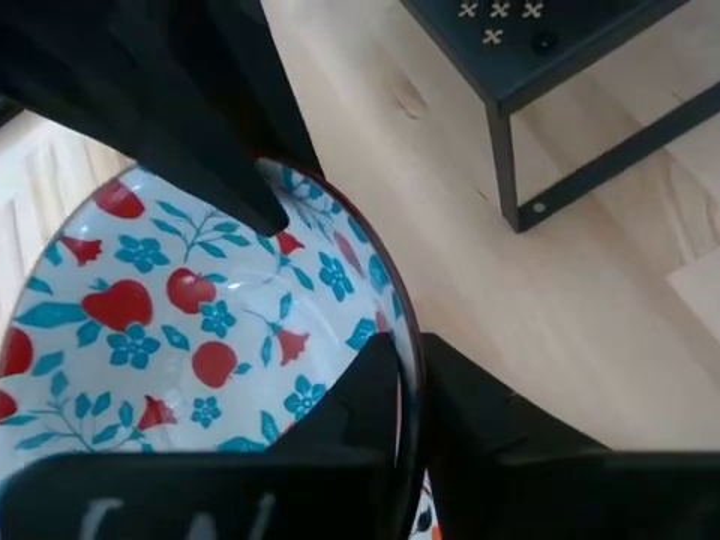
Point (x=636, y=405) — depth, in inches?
9.4 inches or so.
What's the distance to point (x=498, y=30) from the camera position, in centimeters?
Estimated at 16.9 centimeters.
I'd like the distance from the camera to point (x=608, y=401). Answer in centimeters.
That's 24.4 centimeters.
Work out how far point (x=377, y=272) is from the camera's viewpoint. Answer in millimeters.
103 millimeters or so.
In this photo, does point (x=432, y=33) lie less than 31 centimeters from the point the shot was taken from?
Yes.
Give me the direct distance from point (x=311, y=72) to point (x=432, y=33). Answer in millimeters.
About 208 millimeters, straight-line.
